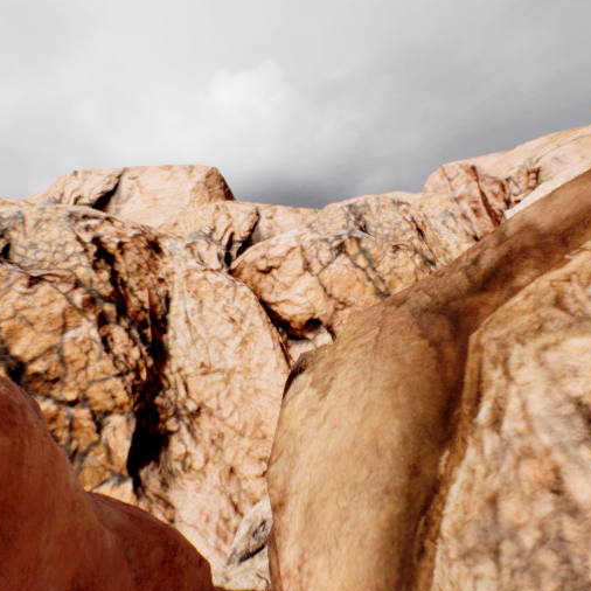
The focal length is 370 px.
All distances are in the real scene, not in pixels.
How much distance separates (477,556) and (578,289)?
374 centimetres

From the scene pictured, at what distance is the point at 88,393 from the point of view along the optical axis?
21.9m

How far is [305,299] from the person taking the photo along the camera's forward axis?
109 ft

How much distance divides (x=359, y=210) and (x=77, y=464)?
3044 cm

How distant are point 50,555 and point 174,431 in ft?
71.5

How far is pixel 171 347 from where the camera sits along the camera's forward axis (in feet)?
88.9

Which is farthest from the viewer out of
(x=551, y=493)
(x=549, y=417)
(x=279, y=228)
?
(x=279, y=228)

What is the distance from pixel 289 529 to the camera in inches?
167

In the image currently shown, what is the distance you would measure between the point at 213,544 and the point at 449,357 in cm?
2069

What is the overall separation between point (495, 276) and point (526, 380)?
257 cm

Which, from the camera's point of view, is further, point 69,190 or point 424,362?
point 69,190

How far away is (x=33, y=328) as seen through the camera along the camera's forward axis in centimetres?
2111

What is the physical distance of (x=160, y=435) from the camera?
79.9 ft

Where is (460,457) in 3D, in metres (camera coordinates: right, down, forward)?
(1.63, 1.58, 3.75)

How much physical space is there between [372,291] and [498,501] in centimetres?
3142

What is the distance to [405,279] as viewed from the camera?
114 ft

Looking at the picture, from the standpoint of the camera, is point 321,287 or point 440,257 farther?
point 440,257

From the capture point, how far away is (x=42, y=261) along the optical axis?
76.2ft

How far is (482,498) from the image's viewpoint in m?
3.36

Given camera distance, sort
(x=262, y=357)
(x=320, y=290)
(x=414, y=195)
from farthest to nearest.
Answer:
(x=414, y=195) → (x=320, y=290) → (x=262, y=357)

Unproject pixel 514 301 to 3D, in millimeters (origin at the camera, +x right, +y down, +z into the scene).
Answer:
(3323, 81, 5562)

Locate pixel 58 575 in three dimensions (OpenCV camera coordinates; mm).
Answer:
(-2604, 3069, 4477)

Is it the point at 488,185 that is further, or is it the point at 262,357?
the point at 488,185
